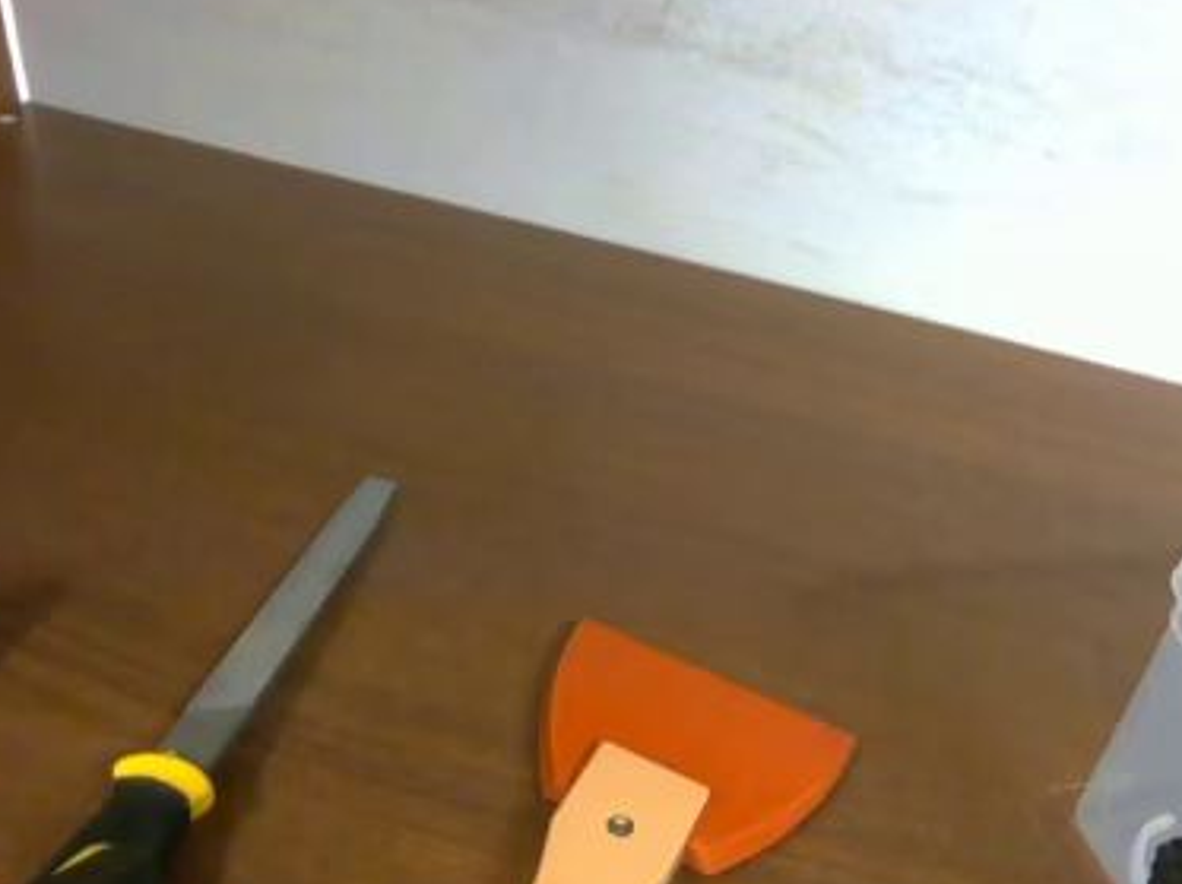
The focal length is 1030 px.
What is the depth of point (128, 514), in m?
0.365
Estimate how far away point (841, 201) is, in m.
0.569
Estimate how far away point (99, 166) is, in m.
0.601
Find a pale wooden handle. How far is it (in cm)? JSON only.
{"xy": [613, 860], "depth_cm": 26.6}
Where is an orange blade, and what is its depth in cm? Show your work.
Position in the image: (641, 701)
Opposite edges: (549, 701), (806, 816)
Apparent size = sqrt((806 - 549)^2 + (816 - 701)^2) = 282 px
Real size ≈ 8.4 cm
Distance = focal length * real size / apparent size = 1030 * 8.4 / 282 = 30.7 cm
